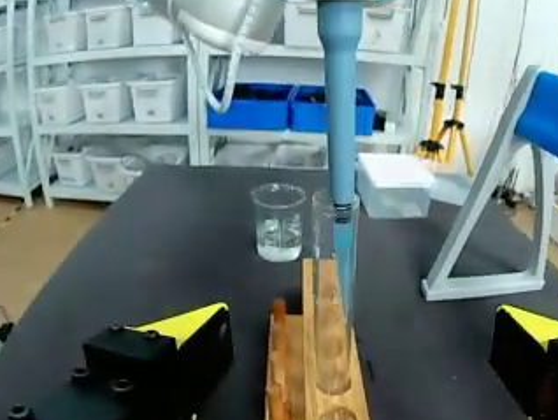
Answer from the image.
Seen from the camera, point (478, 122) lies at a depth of 2.25 m.
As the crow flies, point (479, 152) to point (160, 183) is 2.37 m.
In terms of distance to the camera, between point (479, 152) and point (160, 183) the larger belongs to point (479, 152).
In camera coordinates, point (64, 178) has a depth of 2.20 m.
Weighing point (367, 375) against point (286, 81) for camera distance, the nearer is point (367, 375).
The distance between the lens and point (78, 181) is 2.18 m.
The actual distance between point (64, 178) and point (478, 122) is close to 2.88 m.
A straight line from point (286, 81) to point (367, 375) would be 2.18 m long.
